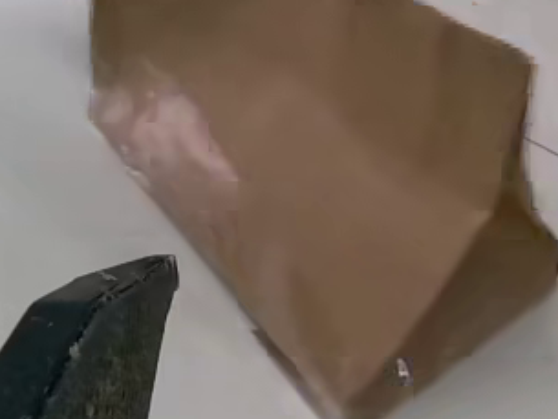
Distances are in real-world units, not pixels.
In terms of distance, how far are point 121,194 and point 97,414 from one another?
233mm

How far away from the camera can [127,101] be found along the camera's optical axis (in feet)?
1.014

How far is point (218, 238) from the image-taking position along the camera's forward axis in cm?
26.3

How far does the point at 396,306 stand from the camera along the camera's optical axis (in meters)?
0.210

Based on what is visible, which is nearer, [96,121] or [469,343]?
[469,343]

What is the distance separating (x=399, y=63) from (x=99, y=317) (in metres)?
0.145

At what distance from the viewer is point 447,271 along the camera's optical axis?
20.1 centimetres

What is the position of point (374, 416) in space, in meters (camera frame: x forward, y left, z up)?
(0.227, -0.030, -0.066)

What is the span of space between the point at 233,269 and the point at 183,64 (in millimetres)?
83

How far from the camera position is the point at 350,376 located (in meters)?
0.215

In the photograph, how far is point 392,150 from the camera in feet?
0.686

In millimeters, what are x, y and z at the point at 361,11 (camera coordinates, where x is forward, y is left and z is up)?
(212, -24, 58)

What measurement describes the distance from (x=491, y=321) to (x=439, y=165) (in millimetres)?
70

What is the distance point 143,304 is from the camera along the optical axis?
9.3 cm

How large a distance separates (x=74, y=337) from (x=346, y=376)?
153 millimetres

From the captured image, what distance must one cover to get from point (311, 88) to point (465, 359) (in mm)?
105

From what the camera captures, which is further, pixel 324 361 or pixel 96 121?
pixel 96 121

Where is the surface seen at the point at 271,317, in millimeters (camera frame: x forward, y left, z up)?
(244, 2, -36)

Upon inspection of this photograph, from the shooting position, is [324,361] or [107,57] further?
[107,57]

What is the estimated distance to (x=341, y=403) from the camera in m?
0.218

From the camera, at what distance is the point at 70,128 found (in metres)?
0.334
